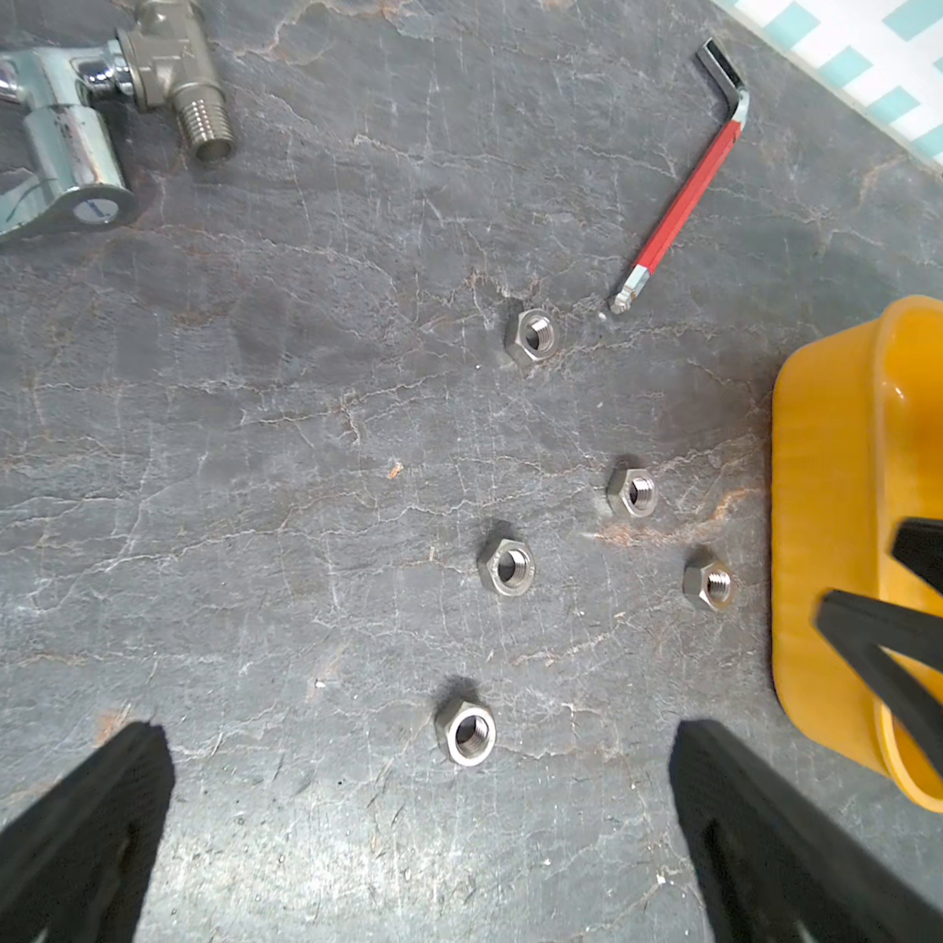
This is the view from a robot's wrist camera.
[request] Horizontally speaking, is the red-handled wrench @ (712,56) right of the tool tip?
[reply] yep
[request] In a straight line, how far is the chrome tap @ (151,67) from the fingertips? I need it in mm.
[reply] 234 mm
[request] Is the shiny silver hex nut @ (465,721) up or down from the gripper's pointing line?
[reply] down
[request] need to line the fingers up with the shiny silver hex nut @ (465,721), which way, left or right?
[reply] right
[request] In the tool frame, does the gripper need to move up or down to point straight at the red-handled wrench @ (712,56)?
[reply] up
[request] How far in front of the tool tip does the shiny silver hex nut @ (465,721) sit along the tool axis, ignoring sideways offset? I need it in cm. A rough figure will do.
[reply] 10 cm
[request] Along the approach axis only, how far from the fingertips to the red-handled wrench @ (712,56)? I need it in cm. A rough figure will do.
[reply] 34 cm
